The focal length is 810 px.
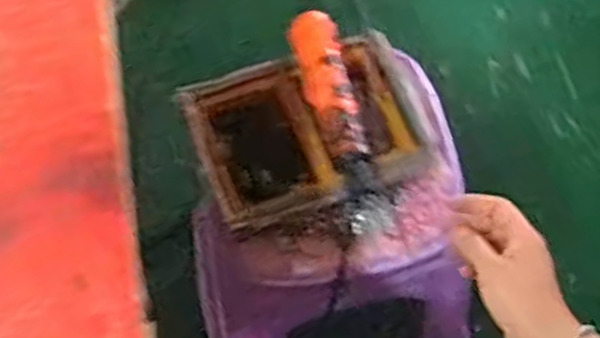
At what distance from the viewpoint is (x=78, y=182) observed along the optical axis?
1.988ft

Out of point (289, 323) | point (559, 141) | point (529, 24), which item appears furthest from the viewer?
point (529, 24)

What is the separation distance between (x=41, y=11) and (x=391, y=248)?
1.468 ft

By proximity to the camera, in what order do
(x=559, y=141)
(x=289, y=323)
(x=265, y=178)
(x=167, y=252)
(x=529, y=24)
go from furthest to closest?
(x=529, y=24) > (x=559, y=141) > (x=167, y=252) > (x=289, y=323) > (x=265, y=178)

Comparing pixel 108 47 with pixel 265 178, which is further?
pixel 265 178

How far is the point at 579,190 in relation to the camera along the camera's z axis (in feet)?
4.99

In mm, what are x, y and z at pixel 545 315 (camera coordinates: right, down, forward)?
(176, 105, 575)

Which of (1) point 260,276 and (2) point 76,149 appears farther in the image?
(1) point 260,276

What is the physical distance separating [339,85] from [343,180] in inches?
4.28

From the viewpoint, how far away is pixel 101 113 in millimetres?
634

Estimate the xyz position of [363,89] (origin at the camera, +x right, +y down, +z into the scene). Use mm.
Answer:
(75, -93, 945)

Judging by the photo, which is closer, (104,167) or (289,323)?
(104,167)

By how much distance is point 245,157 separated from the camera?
91.6 centimetres

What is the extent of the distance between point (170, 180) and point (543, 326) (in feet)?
3.03

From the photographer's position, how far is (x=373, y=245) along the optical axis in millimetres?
912

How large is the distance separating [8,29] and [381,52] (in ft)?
1.45

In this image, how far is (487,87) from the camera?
1.59 metres

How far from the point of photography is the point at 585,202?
1.52m

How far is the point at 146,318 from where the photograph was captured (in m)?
0.57

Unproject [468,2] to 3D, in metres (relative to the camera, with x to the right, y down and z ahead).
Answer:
(0.368, -0.365, 1.743)

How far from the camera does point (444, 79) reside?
1.65 metres

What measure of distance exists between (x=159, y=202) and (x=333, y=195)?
1.881 ft

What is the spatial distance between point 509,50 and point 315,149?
3.139ft
